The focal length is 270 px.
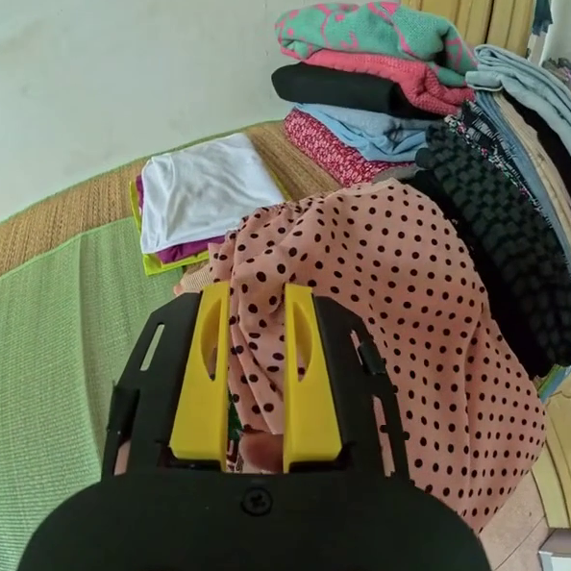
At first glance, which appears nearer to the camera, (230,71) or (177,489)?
(177,489)

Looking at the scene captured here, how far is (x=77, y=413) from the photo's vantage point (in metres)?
0.372

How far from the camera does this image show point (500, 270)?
1.169 ft

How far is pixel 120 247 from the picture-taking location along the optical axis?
591 millimetres

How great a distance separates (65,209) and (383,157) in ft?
3.134

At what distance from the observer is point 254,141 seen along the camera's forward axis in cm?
83.9

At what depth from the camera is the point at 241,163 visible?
69.7cm

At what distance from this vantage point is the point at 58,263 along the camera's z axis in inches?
21.92

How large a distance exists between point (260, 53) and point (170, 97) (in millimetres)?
329

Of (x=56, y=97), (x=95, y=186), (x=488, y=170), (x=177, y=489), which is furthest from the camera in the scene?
(x=95, y=186)

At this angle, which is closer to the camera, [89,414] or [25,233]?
[89,414]

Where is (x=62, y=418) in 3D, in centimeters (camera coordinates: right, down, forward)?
(-41.7, 25.4, 36.1)

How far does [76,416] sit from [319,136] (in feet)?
2.891

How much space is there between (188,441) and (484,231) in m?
0.499

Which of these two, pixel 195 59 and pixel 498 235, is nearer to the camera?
pixel 498 235

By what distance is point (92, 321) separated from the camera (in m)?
0.481

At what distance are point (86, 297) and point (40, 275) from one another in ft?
0.675

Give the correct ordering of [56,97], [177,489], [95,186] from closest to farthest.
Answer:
1. [177,489]
2. [56,97]
3. [95,186]

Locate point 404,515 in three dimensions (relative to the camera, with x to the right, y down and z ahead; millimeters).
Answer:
(26, 47, 41)

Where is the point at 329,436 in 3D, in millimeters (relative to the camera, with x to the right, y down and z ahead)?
(12, 39, 63)

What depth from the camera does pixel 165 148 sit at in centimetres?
83.4

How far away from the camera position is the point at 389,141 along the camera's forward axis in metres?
0.570

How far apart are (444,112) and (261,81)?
2.028 ft
